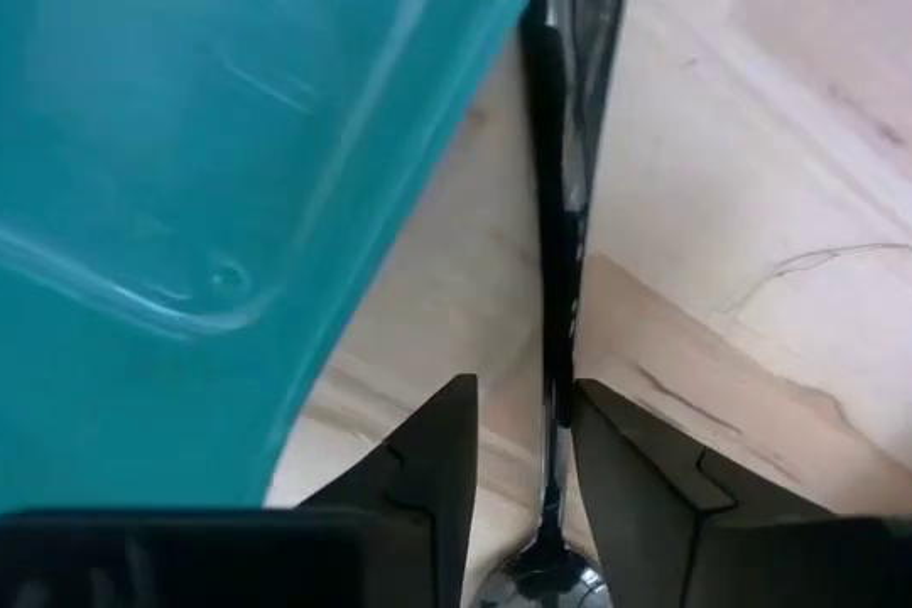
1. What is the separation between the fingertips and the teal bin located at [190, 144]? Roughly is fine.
~8 cm
